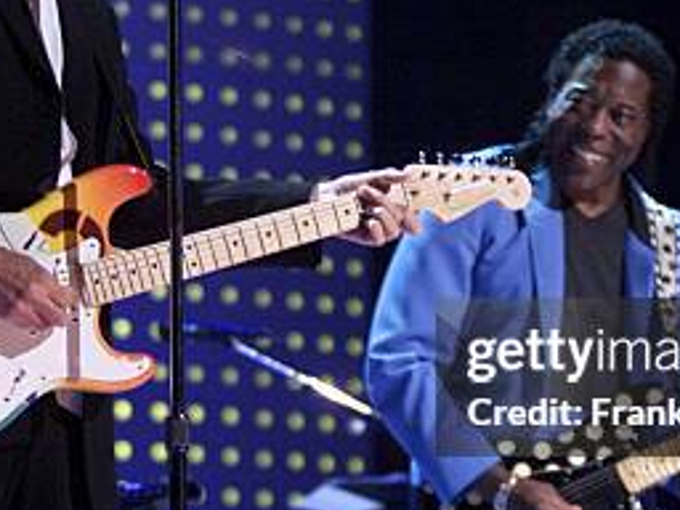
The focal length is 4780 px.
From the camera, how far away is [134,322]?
51.9ft

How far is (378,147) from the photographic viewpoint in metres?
15.9

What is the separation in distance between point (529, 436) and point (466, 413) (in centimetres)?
17

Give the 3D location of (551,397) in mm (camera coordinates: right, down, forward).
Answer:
(435, 293, 9861)

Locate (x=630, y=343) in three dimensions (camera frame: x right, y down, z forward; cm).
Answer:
(61, 19, 999)

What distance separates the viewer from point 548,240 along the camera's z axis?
997 centimetres

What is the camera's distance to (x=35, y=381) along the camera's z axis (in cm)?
717

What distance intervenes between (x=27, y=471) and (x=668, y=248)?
10.8ft

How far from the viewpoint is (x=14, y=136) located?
729cm

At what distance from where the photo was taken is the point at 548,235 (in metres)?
9.99

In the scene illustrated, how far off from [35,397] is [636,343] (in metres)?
3.04

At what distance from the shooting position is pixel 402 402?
9.93 m

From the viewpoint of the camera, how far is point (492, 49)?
15.4 m

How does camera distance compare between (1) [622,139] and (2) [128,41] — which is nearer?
(1) [622,139]

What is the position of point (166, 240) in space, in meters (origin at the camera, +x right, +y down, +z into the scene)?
(-0.29, -0.02, 7.84)

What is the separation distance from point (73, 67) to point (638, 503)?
98.8 inches

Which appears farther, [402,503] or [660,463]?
[402,503]

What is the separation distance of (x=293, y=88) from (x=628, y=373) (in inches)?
251

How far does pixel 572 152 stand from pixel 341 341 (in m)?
6.06

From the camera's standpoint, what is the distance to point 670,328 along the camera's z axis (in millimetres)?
10057
